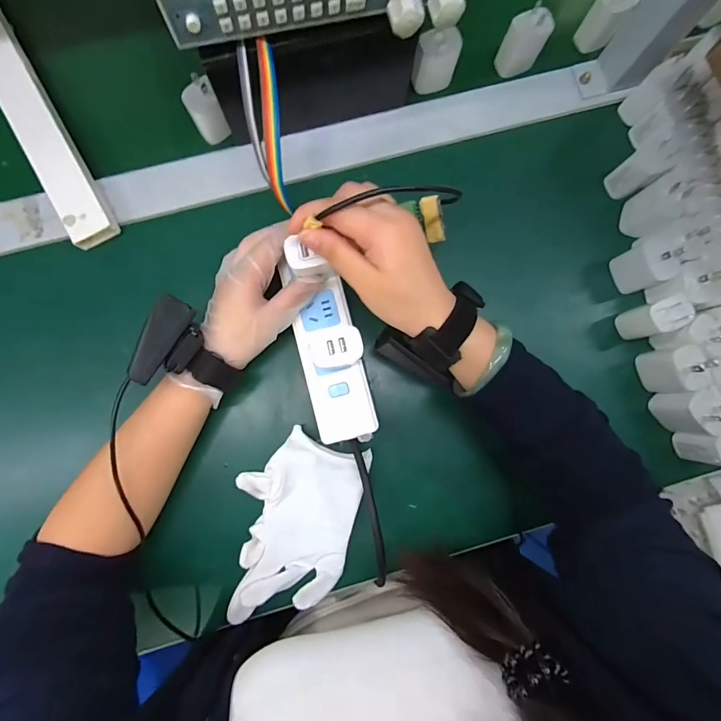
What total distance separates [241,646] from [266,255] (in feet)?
1.019

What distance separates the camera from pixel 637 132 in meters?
0.406

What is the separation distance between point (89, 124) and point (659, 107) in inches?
23.35

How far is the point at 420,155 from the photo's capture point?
16.49 inches

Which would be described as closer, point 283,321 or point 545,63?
point 283,321

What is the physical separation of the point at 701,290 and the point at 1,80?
68.9cm

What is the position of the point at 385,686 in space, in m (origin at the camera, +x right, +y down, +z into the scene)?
(0.015, 0.198, 0.232)

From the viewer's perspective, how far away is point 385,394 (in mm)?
380

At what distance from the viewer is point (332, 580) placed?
35.5 centimetres

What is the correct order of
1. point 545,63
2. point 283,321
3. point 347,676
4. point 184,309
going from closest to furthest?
point 347,676 → point 184,309 → point 283,321 → point 545,63

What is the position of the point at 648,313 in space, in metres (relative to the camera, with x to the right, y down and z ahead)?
(0.265, -0.043, 0.353)

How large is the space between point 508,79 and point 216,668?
61.2 cm

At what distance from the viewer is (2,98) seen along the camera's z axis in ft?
1.201

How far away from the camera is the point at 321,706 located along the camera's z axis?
0.228 m

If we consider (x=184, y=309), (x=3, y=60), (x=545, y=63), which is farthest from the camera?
(x=545, y=63)

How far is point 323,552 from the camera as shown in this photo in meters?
0.359

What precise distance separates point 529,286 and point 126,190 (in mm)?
441

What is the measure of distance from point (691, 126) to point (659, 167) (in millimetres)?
51

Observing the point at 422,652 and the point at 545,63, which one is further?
the point at 545,63

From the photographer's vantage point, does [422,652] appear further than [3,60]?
No

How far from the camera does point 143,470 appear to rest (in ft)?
1.017

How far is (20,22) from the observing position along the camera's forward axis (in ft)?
1.320

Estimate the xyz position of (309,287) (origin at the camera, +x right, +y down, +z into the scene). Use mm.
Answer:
(-45, -64, 337)
